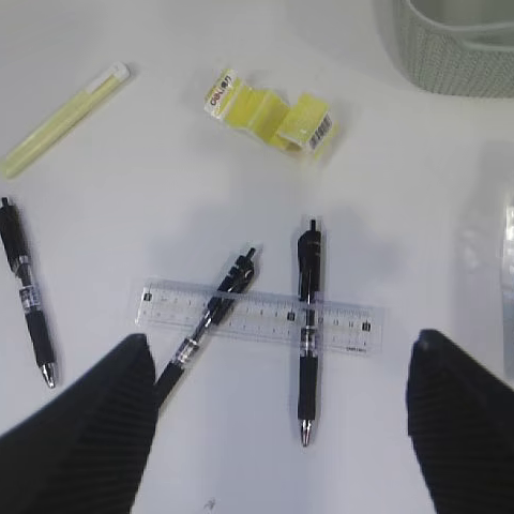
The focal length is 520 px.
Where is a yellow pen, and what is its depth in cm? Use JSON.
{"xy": [107, 80], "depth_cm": 41.6}
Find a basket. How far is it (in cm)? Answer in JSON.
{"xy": [498, 48], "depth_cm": 31.3}
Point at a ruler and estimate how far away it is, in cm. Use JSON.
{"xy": [262, 316], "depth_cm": 35.7}
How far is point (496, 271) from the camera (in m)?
0.357
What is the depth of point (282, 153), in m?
0.395
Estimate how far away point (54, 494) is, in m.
0.069
